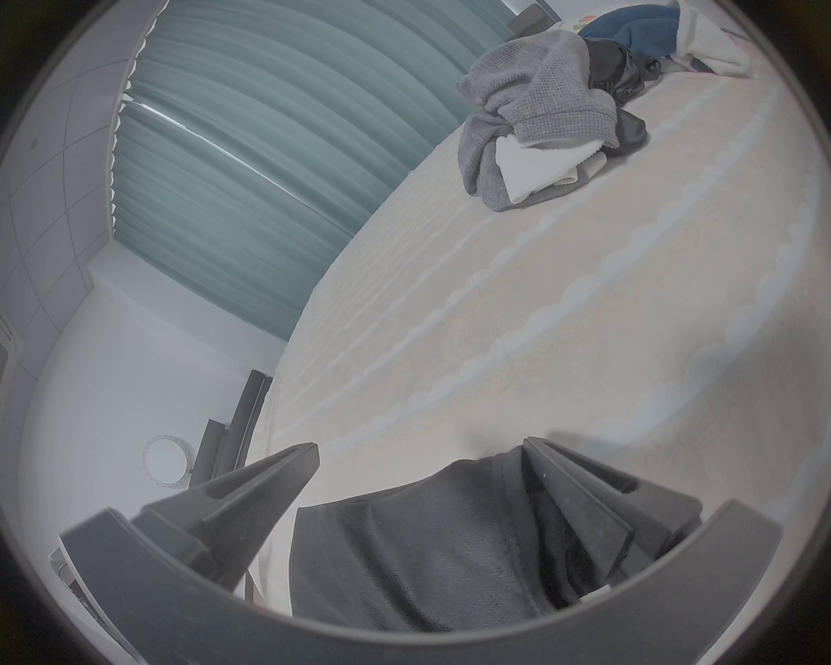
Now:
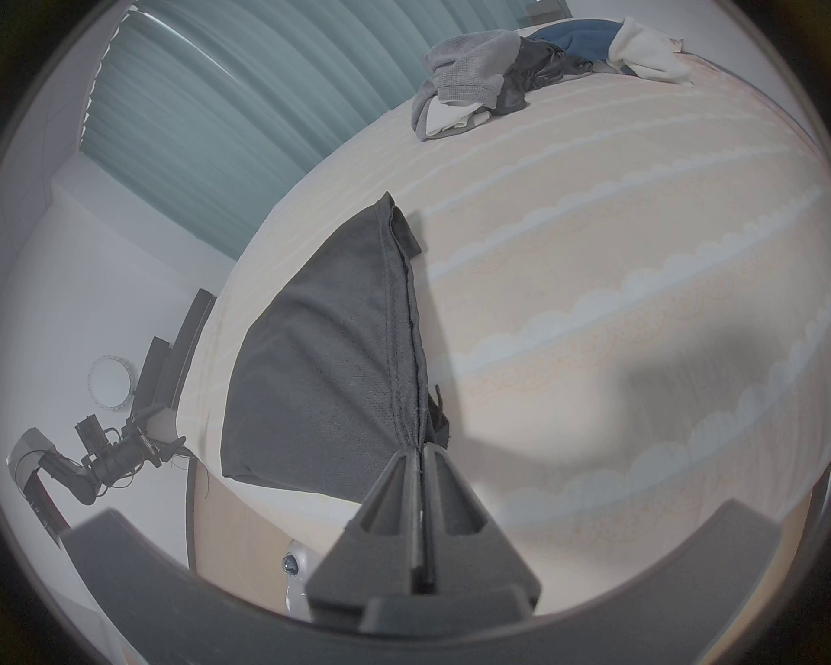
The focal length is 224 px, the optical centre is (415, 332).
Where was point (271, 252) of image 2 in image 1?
[313, 367]
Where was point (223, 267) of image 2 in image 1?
[273, 347]
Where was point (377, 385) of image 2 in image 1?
out of view
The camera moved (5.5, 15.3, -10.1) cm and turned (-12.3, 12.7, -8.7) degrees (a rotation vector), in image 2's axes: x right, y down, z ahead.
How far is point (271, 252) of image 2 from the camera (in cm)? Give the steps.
Match in image 1: (313, 367)
Lens distortion: too large to triangulate
Estimated depth ≈ 52.1 cm
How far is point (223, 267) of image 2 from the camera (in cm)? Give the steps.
Match in image 1: (273, 347)
Lens distortion: too large to triangulate
Estimated depth ≈ 192.0 cm
